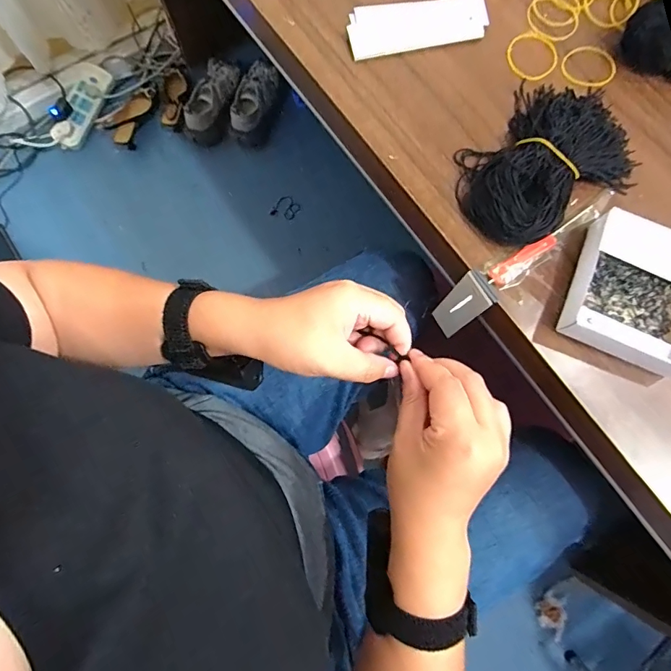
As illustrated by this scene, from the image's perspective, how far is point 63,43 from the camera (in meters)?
1.118

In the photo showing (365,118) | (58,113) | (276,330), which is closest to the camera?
(276,330)

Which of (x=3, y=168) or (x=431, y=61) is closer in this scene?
(x=431, y=61)

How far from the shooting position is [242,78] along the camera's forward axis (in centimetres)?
117.3

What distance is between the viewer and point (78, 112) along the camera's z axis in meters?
1.171

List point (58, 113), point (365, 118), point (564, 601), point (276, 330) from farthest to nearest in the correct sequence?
1. point (58, 113)
2. point (564, 601)
3. point (365, 118)
4. point (276, 330)

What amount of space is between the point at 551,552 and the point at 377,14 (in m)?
0.545

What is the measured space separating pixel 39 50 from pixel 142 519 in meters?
1.408

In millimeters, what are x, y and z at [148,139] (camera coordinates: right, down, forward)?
(-520, -544, 1186)

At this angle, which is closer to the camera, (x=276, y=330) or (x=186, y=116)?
(x=276, y=330)

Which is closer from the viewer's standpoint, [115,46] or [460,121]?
[460,121]

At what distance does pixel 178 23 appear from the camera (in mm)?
1183

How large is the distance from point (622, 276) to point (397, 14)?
0.314 metres

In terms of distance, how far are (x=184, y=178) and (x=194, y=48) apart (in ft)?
1.262

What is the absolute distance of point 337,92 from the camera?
0.380m

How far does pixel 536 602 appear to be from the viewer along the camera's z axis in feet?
3.205

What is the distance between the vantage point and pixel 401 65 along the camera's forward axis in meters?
0.391

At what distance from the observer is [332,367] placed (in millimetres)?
285

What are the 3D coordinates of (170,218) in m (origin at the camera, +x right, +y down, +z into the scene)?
(-0.483, -0.341, 1.245)

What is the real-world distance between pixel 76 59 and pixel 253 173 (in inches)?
21.92

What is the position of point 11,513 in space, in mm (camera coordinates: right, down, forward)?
(-136, 74, 180)

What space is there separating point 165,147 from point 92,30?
314 millimetres

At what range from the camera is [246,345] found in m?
0.294
